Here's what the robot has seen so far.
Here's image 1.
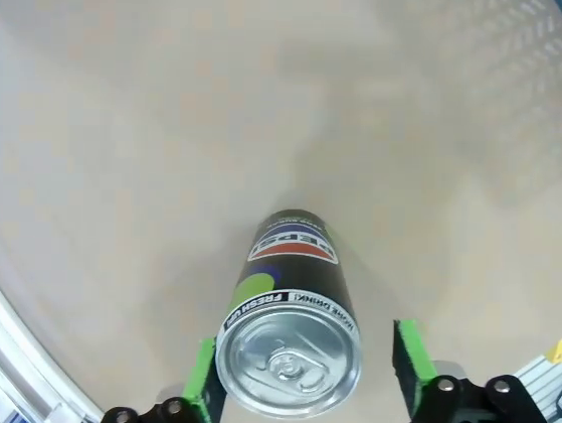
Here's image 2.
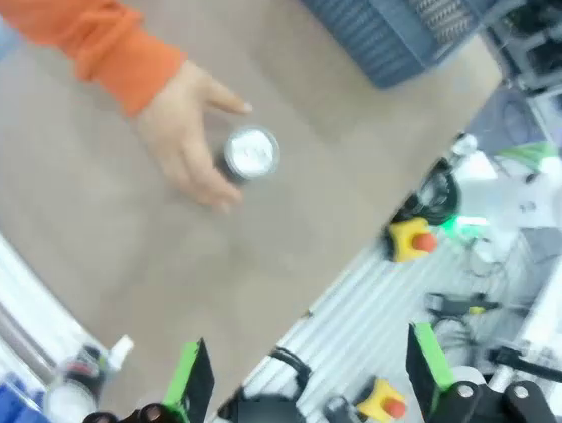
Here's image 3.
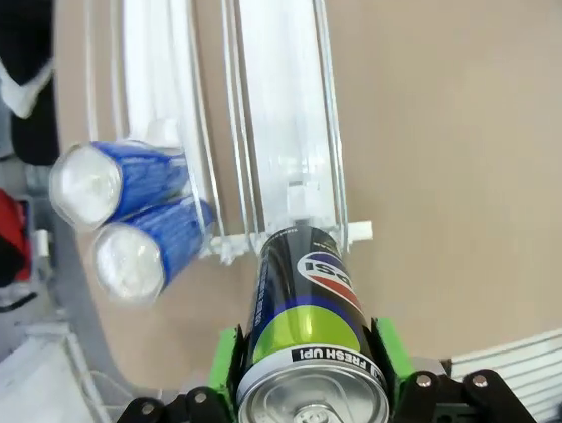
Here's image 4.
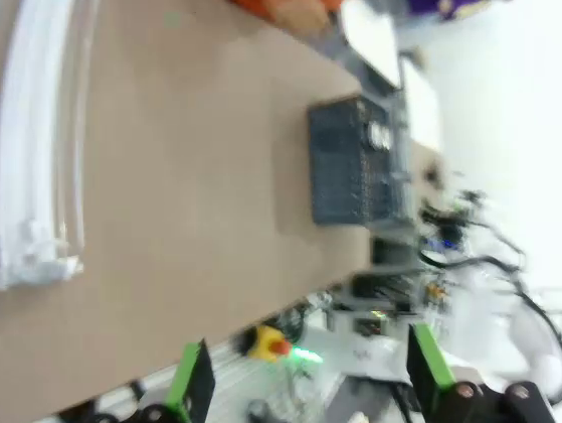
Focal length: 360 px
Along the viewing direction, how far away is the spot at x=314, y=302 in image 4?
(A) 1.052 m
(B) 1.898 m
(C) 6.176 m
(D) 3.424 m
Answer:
A
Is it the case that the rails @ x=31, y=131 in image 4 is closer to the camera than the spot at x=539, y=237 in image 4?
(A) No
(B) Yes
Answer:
B
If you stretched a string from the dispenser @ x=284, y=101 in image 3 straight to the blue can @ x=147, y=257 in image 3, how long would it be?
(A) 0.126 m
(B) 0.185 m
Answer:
B
